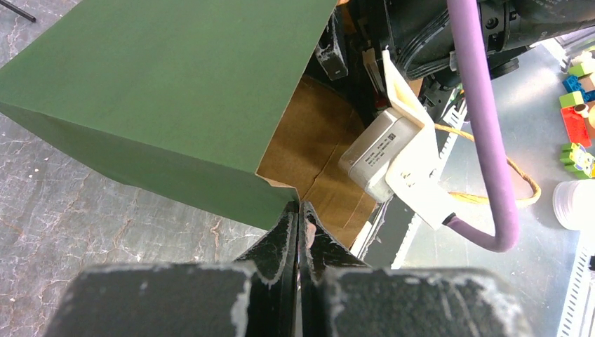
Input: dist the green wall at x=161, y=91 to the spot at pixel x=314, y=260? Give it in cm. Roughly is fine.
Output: 10
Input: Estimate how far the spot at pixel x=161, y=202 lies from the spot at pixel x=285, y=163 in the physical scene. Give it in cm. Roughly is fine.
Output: 17
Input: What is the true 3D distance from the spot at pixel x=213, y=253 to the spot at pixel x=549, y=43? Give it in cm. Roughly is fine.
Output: 77
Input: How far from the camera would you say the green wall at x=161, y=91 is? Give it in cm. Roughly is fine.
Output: 13
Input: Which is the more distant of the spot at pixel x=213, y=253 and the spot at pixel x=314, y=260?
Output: spot at pixel x=213, y=253
